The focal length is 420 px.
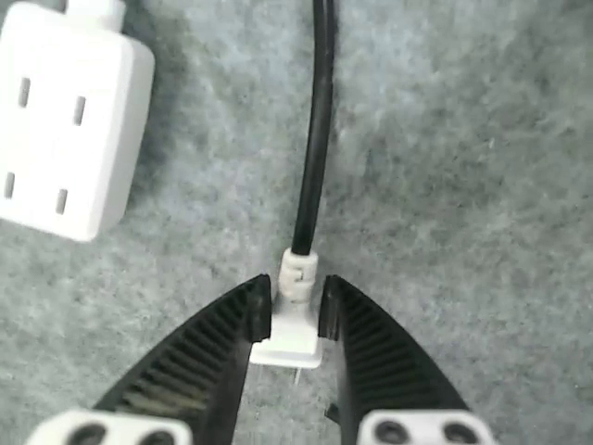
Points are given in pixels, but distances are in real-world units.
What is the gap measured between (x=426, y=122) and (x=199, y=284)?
8.5 centimetres

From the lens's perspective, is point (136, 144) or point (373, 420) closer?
point (373, 420)

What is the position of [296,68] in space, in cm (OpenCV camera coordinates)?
(0.1, -4.0, 11.2)

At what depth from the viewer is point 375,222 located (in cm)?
12.9

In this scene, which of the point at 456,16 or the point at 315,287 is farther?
the point at 315,287

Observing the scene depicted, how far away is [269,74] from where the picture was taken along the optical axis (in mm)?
113

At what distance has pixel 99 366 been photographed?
14.8cm

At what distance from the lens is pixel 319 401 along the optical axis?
0.156 metres

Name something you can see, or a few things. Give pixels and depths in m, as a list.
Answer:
- white outlet block (64, 130): 0.100 m
- white two-prong plug (288, 326): 0.127 m

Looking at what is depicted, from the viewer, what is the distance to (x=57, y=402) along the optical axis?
0.504 ft

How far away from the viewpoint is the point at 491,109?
116mm

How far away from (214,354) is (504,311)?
0.325 ft

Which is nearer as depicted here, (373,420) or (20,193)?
(373,420)

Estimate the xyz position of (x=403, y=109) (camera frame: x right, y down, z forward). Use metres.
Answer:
(0.031, -0.030, 0.116)

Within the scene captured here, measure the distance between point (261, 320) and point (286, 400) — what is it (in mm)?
58

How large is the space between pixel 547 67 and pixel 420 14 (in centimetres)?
3.7

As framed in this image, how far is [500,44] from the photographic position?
10.9 centimetres

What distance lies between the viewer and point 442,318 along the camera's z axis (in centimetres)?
14.2
